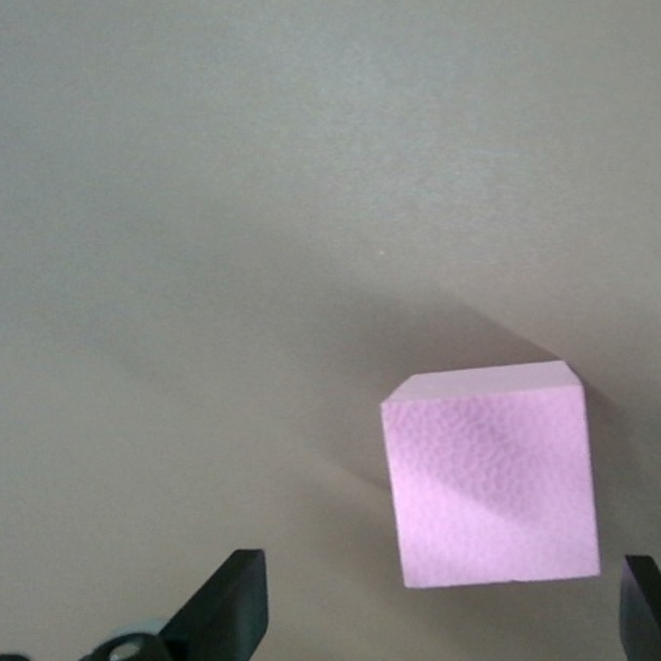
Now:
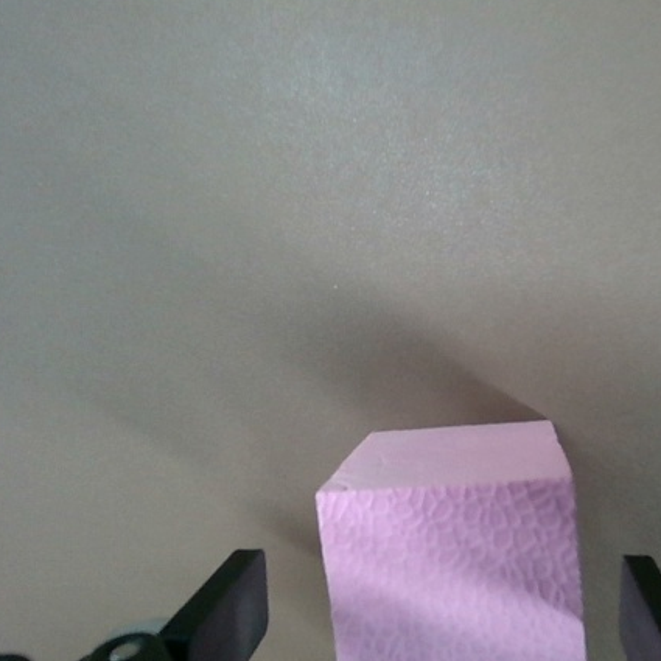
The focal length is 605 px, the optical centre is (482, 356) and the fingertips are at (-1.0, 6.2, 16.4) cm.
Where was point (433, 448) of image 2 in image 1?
[469, 378]
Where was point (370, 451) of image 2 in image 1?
[417, 383]
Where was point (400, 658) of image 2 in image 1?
[448, 534]
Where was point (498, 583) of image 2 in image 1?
[526, 471]
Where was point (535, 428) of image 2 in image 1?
[552, 364]
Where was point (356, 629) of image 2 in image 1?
[414, 510]
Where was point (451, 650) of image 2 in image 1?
[488, 527]
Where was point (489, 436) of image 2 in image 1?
[513, 370]
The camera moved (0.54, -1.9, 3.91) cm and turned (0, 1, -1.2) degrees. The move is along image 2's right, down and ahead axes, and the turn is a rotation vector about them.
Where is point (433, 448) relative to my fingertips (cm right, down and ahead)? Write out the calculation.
Same point in image 1: (469, 378)
Lens distortion: small
Corrected for the turn = (469, 378) rotated by (0, -1, 1.2) degrees = (458, 378)
Parallax in y = 378 − 448 = -70 px
Pixels from centre = 378 − 356 = 22 px
Depth = (focal length × move down − pixels from centre × move ahead) ÷ parallax = (605 × (-1.9) − 22 × 3.91) ÷ (-70) = (-1149.5 − 86.02) ÷ (-70) = -1235.52 ÷ (-70) = 17.7 cm
Right of the camera = (x − centre x) × depth ÷ focal length = (433 − 482) × 17.7 ÷ 605 = -1.4 cm
Down from the camera = (y − centre y) × depth ÷ focal length = (448 − 356) × 17.7 ÷ 605 = 2.7 cm
Offset = (right, down, depth) − fingertips = (-1.4, 2.7, 17.7) − (-1.0, 6.2, 16.4) = (-0.4, -3.5, 1.3) cm
If I closed now, would that point be between the fingertips? no
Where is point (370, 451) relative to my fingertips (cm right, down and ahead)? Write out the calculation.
Same point in image 1: (417, 383)
Lens distortion: small
Corrected for the turn = (417, 383) rotated by (0, -1, 1.2) degrees = (406, 382)
Parallax in y = 382 − 451 = -69 px
Pixels from centre = 382 − 356 = 26 px
Depth = (focal length × move down − pixels from centre × move ahead) ÷ parallax = (605 × (-1.9) − 26 × 3.91) ÷ (-69) = (-1149.5 − 101.66) ÷ (-69) = -1251.16 ÷ (-69) = 18.1 cm
Right of the camera = (x − centre x) × depth ÷ focal length = (370 − 482) × 18.1 ÷ 605 = -3.4 cm
Down from the camera = (y − centre y) × depth ÷ focal length = (451 − 356) × 18.1 ÷ 605 = 2.8 cm
Offset = (right, down, depth) − fingertips = (-3.4, 2.8, 18.1) − (-1.0, 6.2, 16.4) = (-2.4, -3.4, 1.7) cm
If I closed now, would that point be between the fingertips? no
